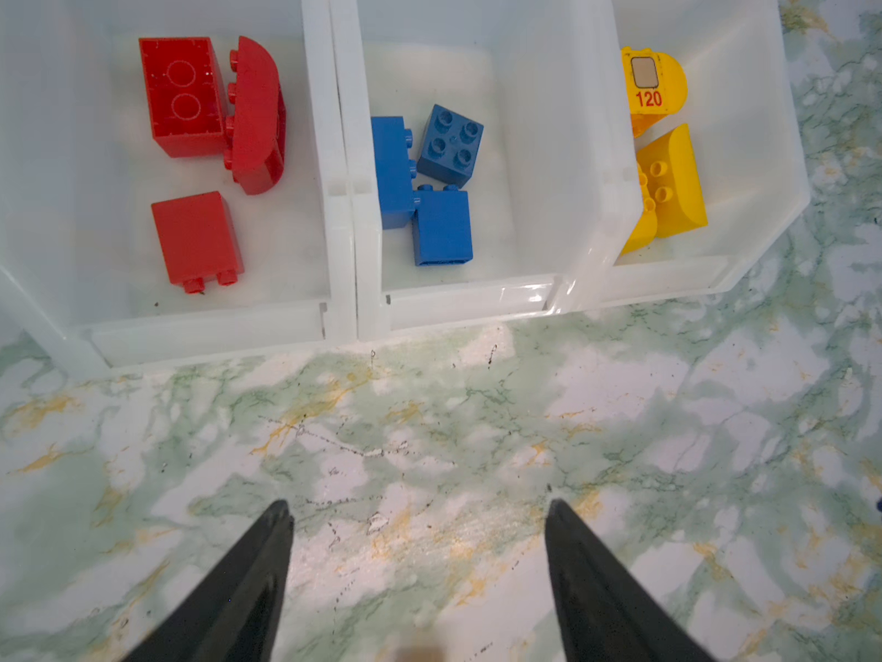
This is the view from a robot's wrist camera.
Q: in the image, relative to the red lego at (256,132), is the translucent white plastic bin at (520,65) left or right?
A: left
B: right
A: B
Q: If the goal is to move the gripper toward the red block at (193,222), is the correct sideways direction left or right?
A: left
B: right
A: A
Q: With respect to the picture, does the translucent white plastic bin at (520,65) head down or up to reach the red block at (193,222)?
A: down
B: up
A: A
